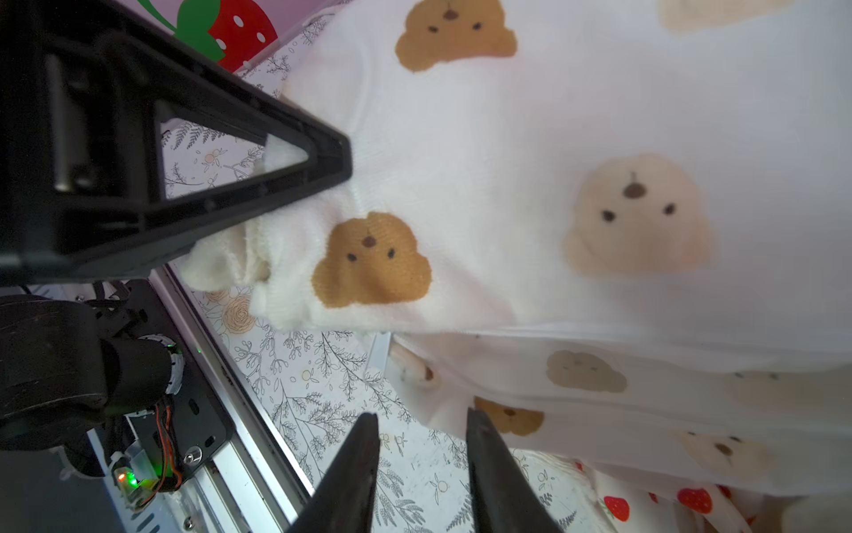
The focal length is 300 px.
Query: How far off is the bear pillowcase located at 601,156 from the fingertips in each gripper direction (centimetres)?
Result: right 5.9, then up 7.4, then forward 4.1
